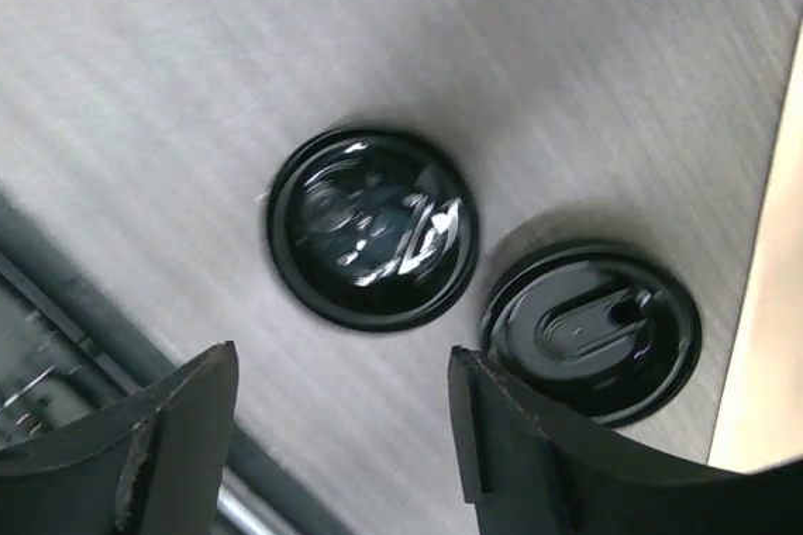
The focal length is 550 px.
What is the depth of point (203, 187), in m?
0.24
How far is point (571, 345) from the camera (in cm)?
24.7
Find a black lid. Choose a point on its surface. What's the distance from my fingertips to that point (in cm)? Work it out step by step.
Where the fingertips would meet: at (343, 361), depth: about 14.9 cm
Black lid: at (585, 320), depth: about 24.0 cm
Forward = object depth - fingertip depth = 24.0 - 14.9 = 9.1 cm
Right of the fingertips: about 10.4 cm
Down from the fingertips: about -0.7 cm
Straight-line distance = sqrt(forward^2 + right^2 + down^2) = sqrt(9.1^2 + 10.4^2 + (-0.7)^2) = 13.8 cm
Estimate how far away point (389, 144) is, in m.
0.21
